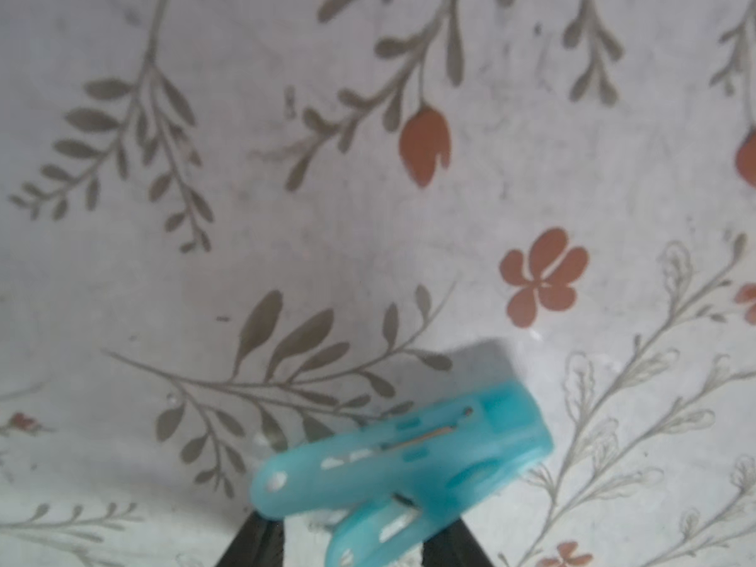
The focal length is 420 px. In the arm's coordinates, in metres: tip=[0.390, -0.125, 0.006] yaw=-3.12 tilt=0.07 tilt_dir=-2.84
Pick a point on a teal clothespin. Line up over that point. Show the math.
Teal clothespin: at (395, 461)
Spot straight below the gripper: (364, 530)
Error right in the picture ≈ 0.006 m
Error up in the picture ≈ 0.022 m
Picture right, in the arm's axes = (cos(yaw), sin(yaw)) = (cos(-3.12), sin(-3.12)) = (-1.000, -0.022)
Picture up, in the arm's axes = (-sin(yaw), cos(yaw)) = (0.022, -1.000)
Move = error right × picture right + error up × picture up = 0.006 × (-1.000, -0.022) + 0.022 × (0.022, -1.000) = (-0.006, -0.022) m
New position = tip + move = (0.390, -0.125) + (-0.006, -0.022) = (0.384, -0.147) m
Distance to move = √((-0.006)² + (-0.022)²) = 0.023 m
Lined up already (within 0.02 m)? 0.023 ≥ 0.02, so no
